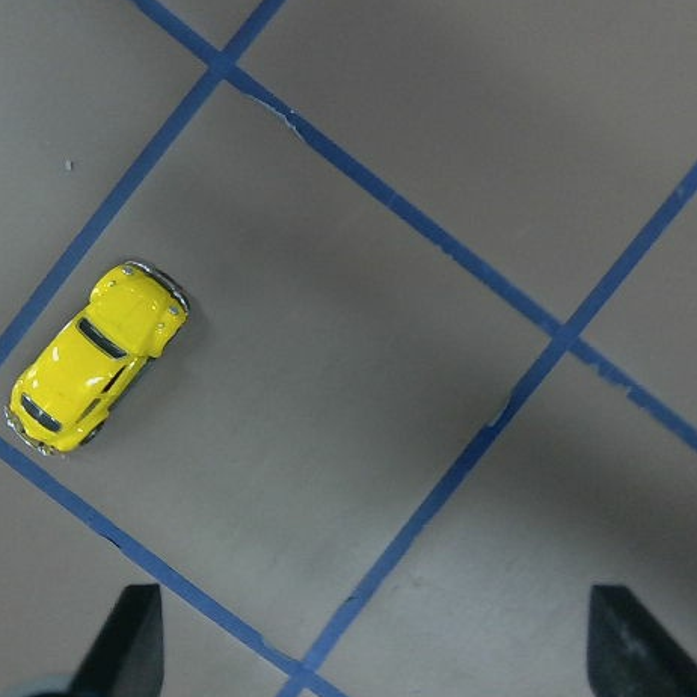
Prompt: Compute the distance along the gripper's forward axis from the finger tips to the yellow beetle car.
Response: Approx. 18.9 centimeters.

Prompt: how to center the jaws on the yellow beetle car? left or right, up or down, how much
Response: Shift 14.0 centimeters left and 1.2 centimeters up.

